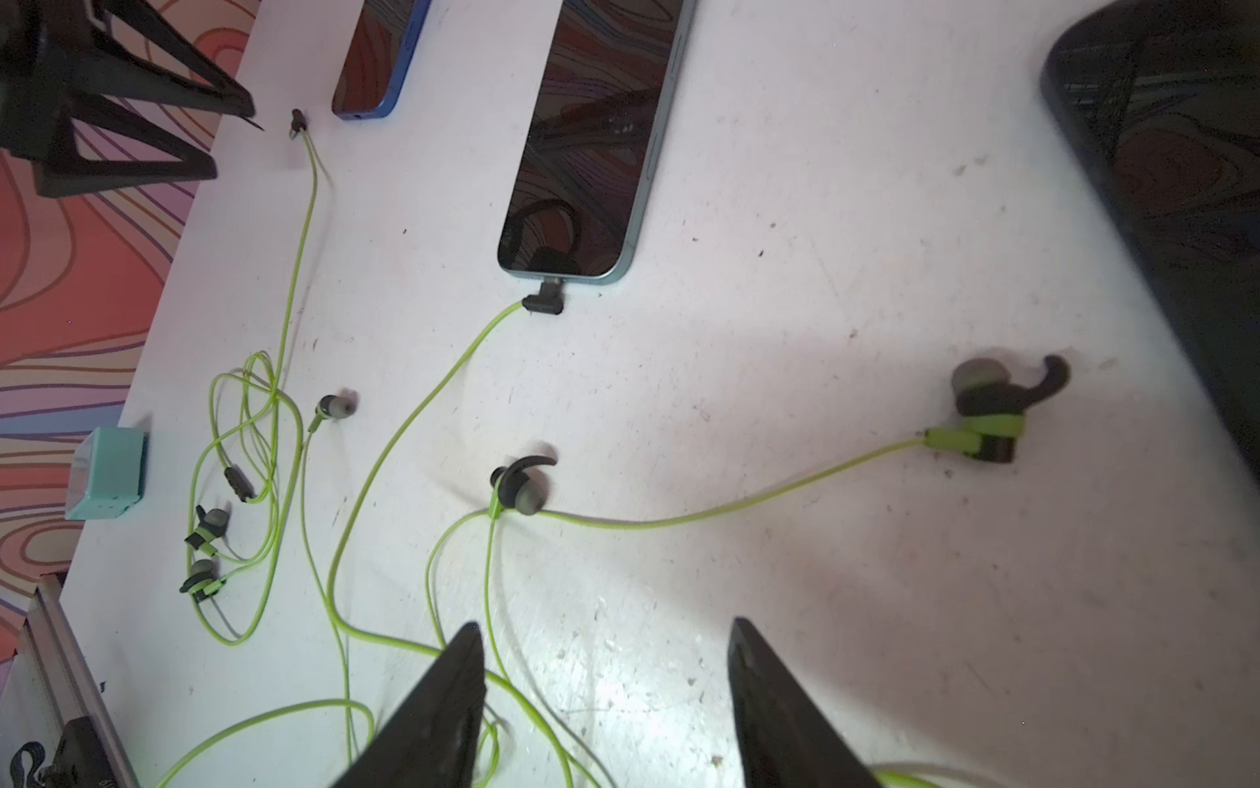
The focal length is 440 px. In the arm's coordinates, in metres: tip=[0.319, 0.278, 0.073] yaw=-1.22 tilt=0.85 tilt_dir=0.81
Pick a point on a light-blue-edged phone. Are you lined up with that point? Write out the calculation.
Light-blue-edged phone: at (600, 136)
Spot straight below the gripper: (694, 604)
Offset right in the image ≈ -0.032 m
Offset up in the image ≈ 0.181 m
Image right, in the arm's axes = (cos(yaw), sin(yaw)) = (cos(-1.22), sin(-1.22)) = (0.344, -0.939)
Image up, in the arm's axes = (-sin(yaw), cos(yaw)) = (0.939, 0.344)
Move = offset right × image right + offset up × image up = -0.032 × (0.344, -0.939) + 0.181 × (0.939, 0.344) = (0.159, 0.092) m
New position = tip + move = (0.319, 0.278) + (0.159, 0.092) = (0.478, 0.370) m
Distance to move = √(0.159² + 0.092²) = 0.184 m
Lined up (within 0.02 m)? 0.184 ≥ 0.02, so no
